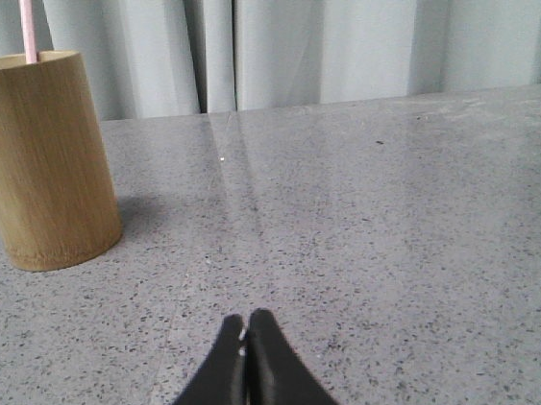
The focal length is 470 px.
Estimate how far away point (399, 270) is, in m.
0.275
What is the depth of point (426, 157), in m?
0.432
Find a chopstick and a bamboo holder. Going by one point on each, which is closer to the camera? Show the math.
Chopstick: at (28, 28), depth ≈ 30.6 cm
Bamboo holder: at (32, 158), depth ≈ 27.7 cm
Comparison: 27.7 < 30.6
Closer to the camera: bamboo holder
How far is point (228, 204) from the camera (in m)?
0.382
